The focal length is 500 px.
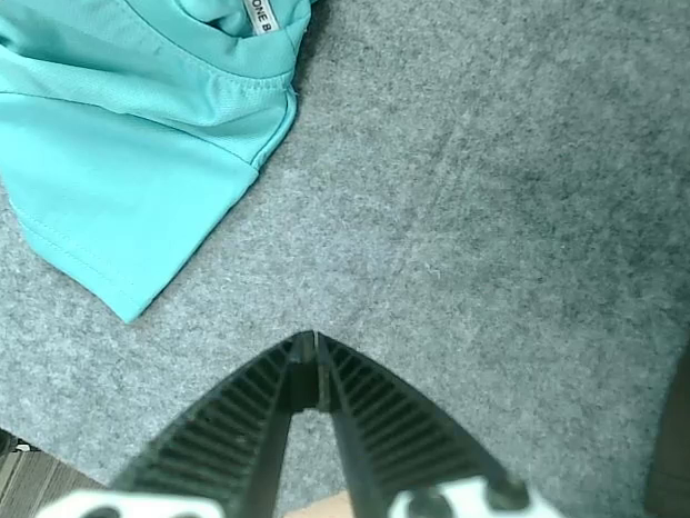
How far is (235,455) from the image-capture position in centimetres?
8.6

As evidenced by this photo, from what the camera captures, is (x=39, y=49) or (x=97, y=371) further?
(x=97, y=371)

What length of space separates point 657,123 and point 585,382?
0.12 m

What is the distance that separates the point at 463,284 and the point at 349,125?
92 millimetres

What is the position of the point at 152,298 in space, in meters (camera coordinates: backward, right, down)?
(-0.253, -0.097, 0.020)

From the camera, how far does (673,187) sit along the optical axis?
223 mm

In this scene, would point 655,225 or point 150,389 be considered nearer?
point 655,225

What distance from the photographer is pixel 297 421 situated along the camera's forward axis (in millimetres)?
255

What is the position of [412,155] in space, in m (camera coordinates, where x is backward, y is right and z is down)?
(-0.234, 0.032, -0.049)

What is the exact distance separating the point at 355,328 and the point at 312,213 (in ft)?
0.20

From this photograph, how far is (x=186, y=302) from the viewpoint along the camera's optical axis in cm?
25.6

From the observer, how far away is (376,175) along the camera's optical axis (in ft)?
0.78

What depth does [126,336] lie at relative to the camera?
0.858 feet

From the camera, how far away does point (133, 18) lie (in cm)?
20.2

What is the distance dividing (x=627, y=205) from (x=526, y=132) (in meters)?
0.06

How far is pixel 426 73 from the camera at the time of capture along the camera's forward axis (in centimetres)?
22.9
